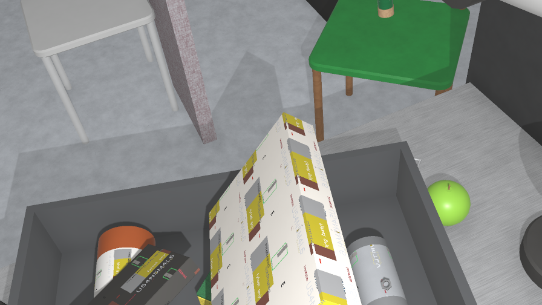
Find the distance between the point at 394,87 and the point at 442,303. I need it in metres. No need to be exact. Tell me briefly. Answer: Taking depth into account, the point at 394,87 and the point at 442,303 are 1.6 metres apart.
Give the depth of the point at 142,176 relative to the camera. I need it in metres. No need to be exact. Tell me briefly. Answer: From where the picture was taken, the point at 142,176 is about 2.1 metres away.
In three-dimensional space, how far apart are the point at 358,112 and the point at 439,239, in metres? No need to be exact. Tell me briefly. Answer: The point at 358,112 and the point at 439,239 sit about 1.5 metres from each other.
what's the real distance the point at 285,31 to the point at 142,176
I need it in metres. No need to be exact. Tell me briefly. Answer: Straight-line distance, the point at 285,31 to the point at 142,176: 1.0 metres.
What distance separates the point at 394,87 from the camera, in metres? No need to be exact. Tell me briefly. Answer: From where the picture was taken, the point at 394,87 is about 2.3 metres away.
